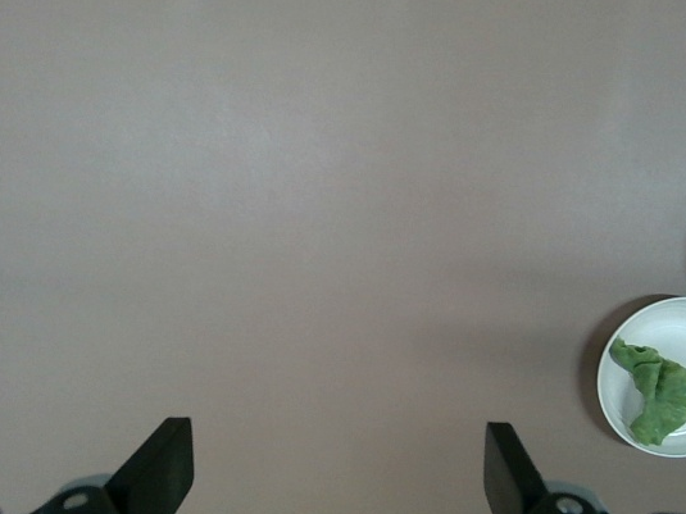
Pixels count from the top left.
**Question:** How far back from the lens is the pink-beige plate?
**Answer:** no pink-beige plate visible

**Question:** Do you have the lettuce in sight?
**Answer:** yep

